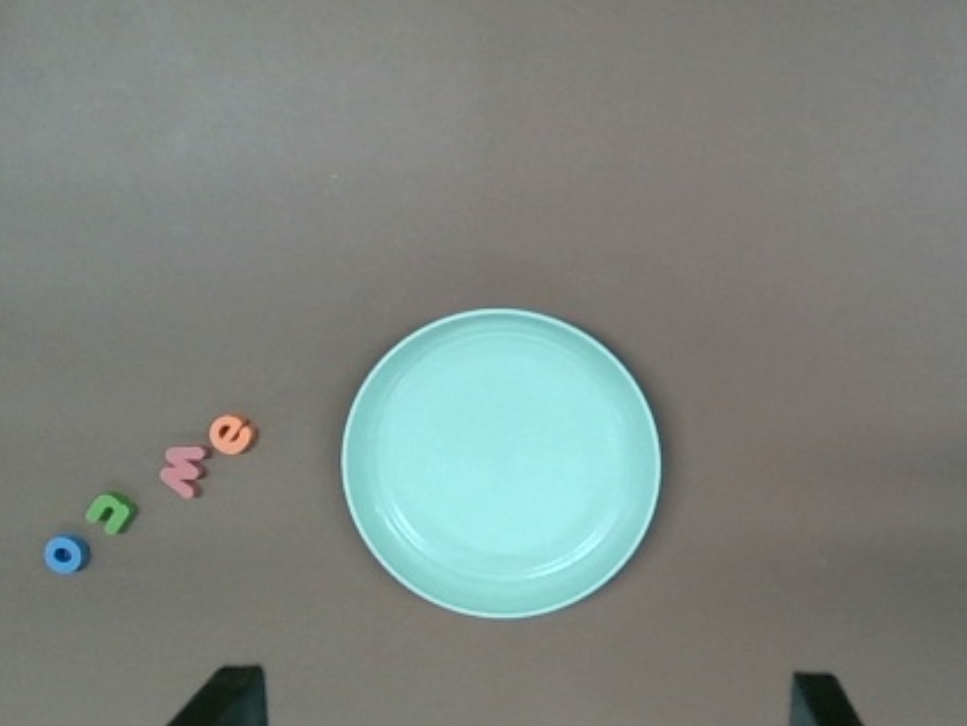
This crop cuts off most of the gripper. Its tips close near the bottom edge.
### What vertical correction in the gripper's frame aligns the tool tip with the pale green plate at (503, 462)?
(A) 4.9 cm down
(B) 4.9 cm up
A

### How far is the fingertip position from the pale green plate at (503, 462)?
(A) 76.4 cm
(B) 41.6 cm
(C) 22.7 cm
B

